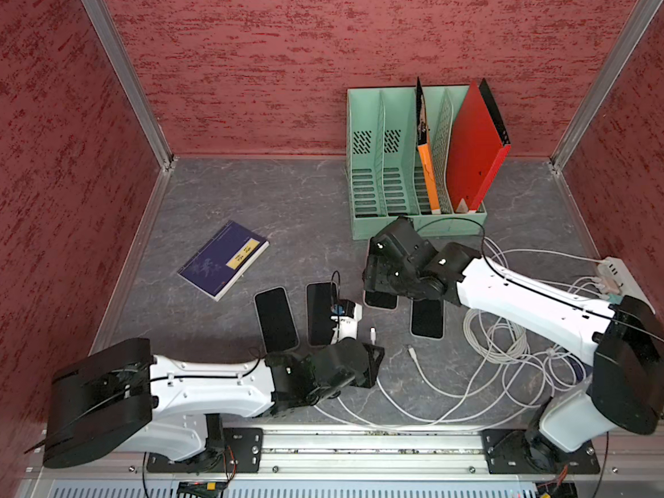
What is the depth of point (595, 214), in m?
1.116
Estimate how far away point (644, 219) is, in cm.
93.1
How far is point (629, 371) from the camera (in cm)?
42.7
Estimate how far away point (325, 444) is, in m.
0.769
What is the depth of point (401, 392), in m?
0.825
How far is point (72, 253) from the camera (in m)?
0.849
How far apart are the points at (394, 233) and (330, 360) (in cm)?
21.0
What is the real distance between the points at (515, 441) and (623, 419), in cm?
35.9
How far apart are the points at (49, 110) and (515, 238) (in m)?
1.075
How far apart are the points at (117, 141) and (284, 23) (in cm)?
50.6
